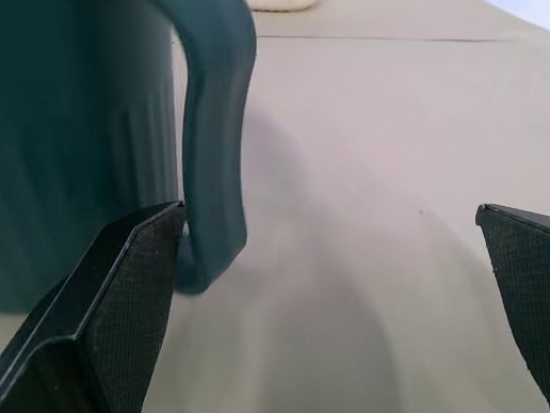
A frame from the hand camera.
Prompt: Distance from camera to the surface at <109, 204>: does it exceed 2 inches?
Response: Yes.

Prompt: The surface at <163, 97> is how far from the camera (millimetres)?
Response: About 95 millimetres from the camera.

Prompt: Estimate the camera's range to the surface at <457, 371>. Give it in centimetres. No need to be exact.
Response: Approximately 11 centimetres.

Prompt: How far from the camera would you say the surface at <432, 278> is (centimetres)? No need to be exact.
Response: 13 centimetres.

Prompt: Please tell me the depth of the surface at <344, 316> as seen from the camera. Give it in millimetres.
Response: The surface at <344, 316> sits about 119 millimetres away.

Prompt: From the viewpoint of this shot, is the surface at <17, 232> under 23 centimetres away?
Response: Yes.

